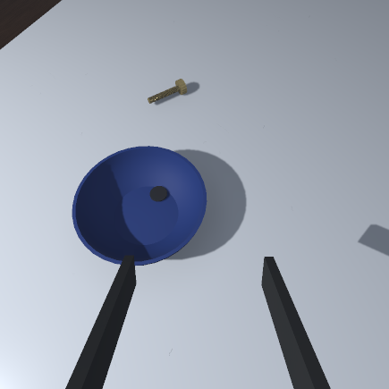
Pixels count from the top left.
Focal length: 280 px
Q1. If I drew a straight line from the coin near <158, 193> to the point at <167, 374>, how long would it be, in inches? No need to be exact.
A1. I'd say 6 inches.

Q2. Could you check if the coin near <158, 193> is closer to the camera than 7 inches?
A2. no

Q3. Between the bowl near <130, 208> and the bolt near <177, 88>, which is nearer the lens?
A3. The bowl is the nearer one.

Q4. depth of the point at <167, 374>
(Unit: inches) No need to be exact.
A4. I'd say 9 inches.

